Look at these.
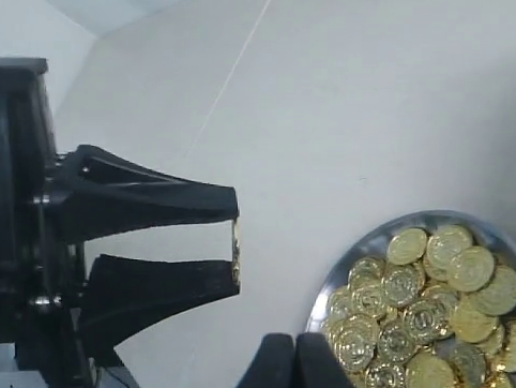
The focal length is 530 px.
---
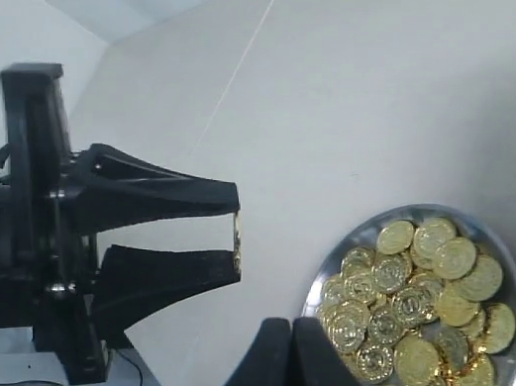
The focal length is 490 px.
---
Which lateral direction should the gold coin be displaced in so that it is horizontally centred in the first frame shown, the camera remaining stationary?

left

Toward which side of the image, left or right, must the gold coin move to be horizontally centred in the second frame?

left

